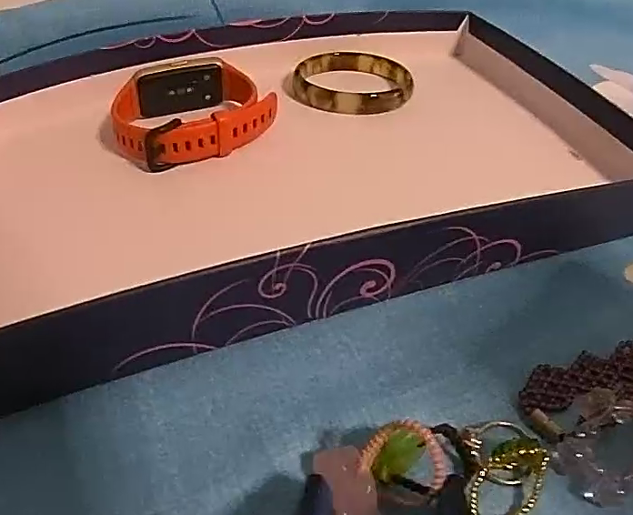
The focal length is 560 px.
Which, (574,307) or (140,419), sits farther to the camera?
(574,307)

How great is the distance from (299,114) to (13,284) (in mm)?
150

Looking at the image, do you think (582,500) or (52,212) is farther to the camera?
(52,212)

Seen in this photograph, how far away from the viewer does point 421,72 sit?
30.9 cm

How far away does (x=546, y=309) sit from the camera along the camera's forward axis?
0.567ft

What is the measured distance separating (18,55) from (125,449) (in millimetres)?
287

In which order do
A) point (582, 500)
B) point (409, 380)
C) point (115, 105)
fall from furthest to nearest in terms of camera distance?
1. point (115, 105)
2. point (409, 380)
3. point (582, 500)

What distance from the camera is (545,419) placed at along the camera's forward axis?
137 millimetres

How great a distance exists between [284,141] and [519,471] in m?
0.168

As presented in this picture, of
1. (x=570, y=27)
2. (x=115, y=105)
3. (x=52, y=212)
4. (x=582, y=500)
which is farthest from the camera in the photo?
(x=570, y=27)

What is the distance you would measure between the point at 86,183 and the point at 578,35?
415 millimetres

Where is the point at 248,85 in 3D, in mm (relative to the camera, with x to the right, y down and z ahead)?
(-32, -79, 249)

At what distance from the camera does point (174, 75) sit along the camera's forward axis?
0.248m

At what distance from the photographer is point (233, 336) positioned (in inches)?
6.12

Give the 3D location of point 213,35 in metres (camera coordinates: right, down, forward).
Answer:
(-0.057, -0.120, 0.280)

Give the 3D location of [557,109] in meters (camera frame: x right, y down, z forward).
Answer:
(0.123, -0.082, 0.269)

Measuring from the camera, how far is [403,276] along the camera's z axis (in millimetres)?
167

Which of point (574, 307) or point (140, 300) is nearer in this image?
point (140, 300)

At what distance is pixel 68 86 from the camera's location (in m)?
0.262

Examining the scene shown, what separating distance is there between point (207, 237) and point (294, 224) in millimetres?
31

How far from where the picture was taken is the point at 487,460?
0.424 ft

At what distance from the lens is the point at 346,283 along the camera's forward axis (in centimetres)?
15.9

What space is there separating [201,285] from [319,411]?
1.77 inches
